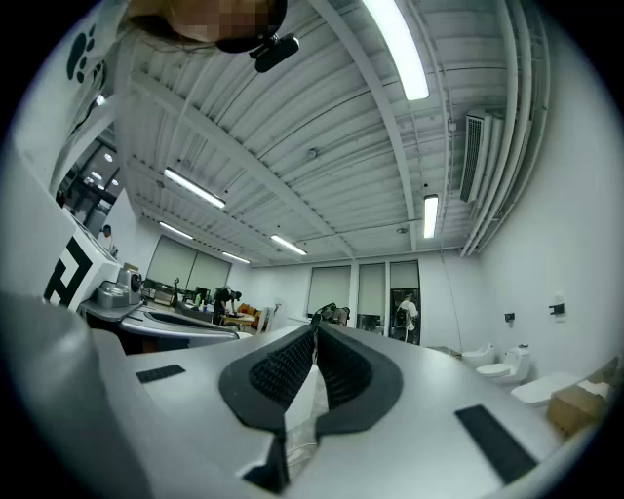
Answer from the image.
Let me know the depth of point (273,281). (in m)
6.010 m or so.
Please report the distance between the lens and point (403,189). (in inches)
Depth: 71.5 in.
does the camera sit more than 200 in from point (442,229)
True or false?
False.
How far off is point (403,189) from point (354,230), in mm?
roughly 1558 mm
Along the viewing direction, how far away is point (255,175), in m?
About 1.953 m.
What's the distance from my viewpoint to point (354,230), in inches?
The camera is 129.4 in from point (354,230).
